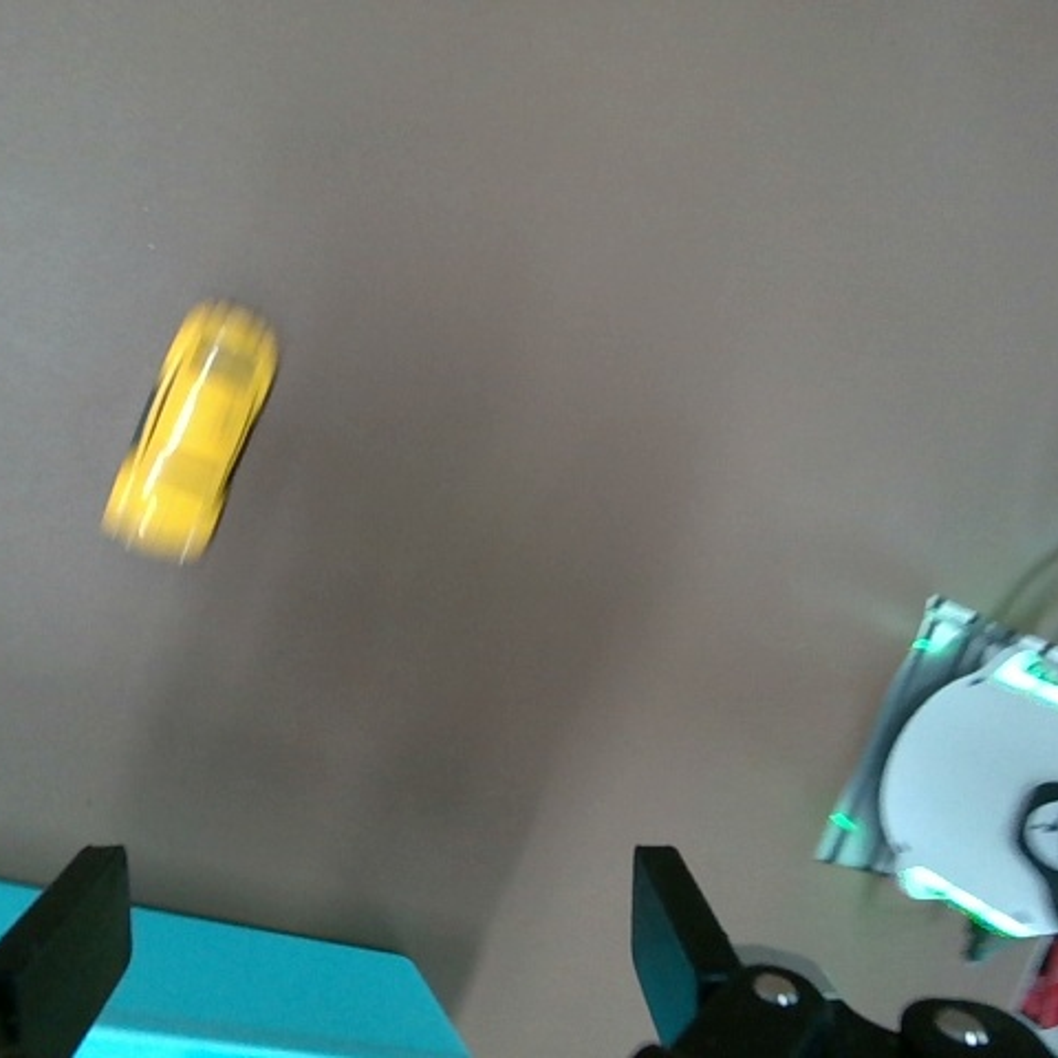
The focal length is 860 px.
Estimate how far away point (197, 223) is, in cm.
38.0
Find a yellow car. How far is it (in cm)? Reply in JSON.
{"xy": [221, 362], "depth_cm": 37.3}
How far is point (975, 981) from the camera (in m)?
0.660
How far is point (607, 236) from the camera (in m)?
0.444
